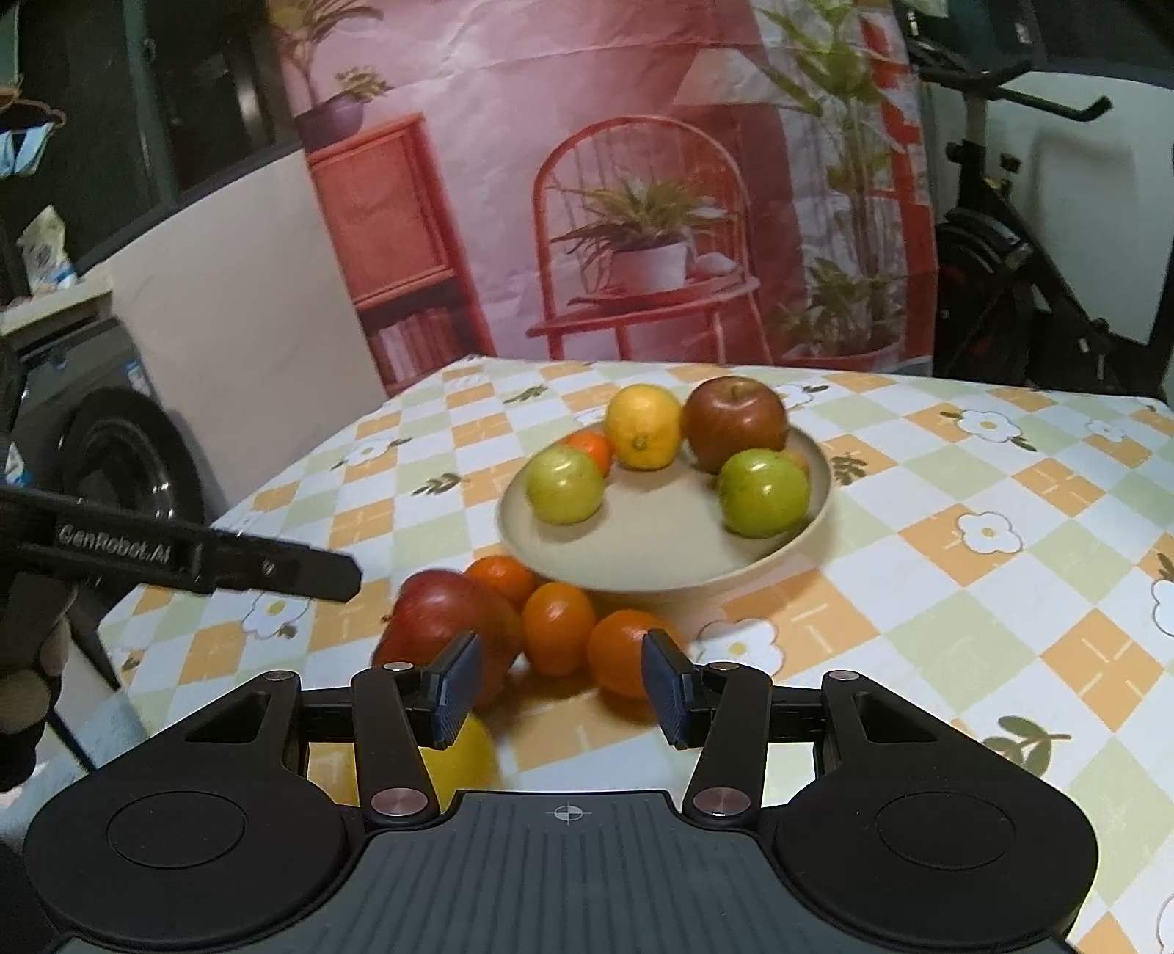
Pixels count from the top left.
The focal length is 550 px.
**Question:** Distance from camera: which is greater, the exercise bike or the beige plate?
**Answer:** exercise bike

**Question:** Give your best guess for how wide the yellow lemon at pixel (642, 425) is. [centimeters] Leave out the unit.
**Answer:** 4.9

**Question:** What's the camera depth reading for the dark red apple at pixel (731, 415)? [centimeters] Leave out the unit.
**Answer:** 30.1

